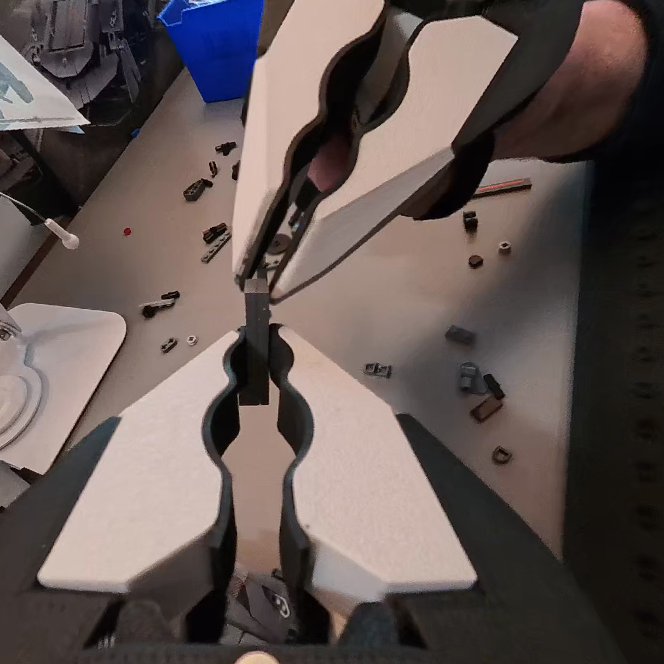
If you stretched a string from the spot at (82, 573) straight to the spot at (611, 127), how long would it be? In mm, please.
313 mm
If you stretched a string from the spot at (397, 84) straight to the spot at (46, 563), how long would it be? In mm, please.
149 mm
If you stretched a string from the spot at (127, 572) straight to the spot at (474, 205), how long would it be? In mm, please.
372 mm
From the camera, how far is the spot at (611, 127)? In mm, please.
272 mm
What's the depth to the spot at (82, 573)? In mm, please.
55 mm
